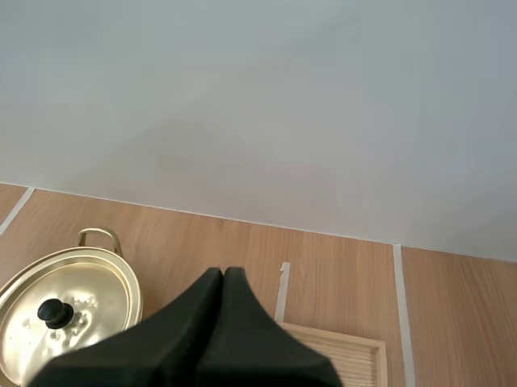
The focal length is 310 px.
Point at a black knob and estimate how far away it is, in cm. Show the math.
Location: (54, 312)
Edges: (44, 301), (66, 323)
Size in pixels = sqrt((66 - 44)**2 + (323 - 301)**2) = 31 px
Real size ~ 3.3 cm
Depth = focal length * real size / size in pixels = 310 * 3.3 / 31 = 33.0 cm
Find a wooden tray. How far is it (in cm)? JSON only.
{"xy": [358, 358], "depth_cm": 37.7}
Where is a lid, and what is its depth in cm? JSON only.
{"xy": [77, 296], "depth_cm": 35.5}
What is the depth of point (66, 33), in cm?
28.8
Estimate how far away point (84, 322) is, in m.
0.34
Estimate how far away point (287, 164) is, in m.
0.38
